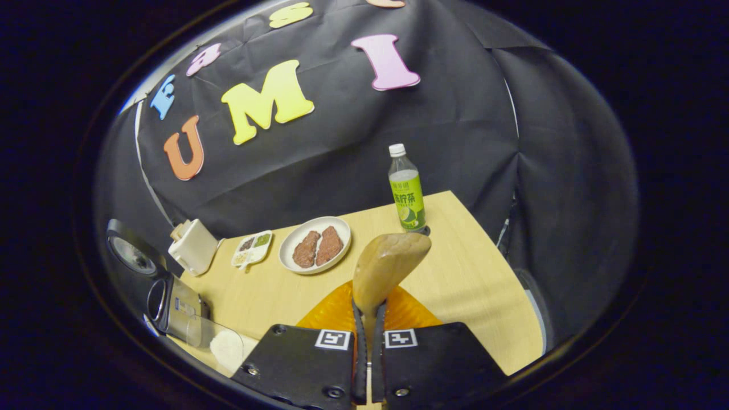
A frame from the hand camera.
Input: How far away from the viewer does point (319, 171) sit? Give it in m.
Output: 0.646 meters
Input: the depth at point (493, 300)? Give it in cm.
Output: 19.6 centimeters
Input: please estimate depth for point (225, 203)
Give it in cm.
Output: 64.1 centimeters
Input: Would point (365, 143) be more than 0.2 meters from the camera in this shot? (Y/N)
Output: Y
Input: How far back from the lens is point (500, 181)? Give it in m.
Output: 0.623 meters
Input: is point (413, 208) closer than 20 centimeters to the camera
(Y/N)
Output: N
